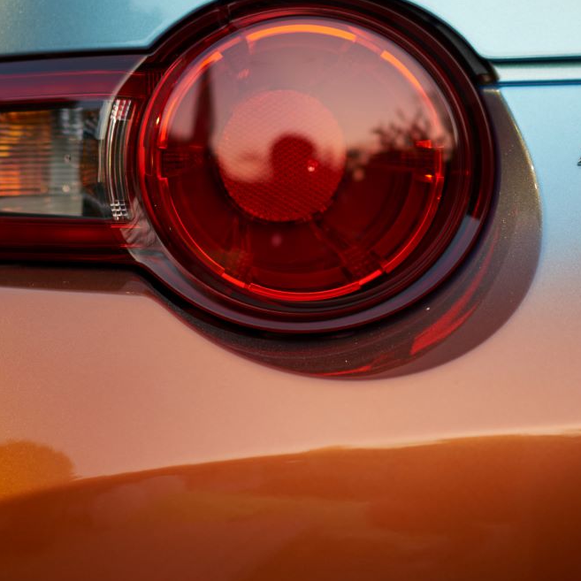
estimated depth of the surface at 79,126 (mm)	1086
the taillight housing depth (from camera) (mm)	1086
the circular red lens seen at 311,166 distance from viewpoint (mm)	1067
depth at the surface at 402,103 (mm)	1073
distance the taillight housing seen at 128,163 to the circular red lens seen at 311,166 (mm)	85
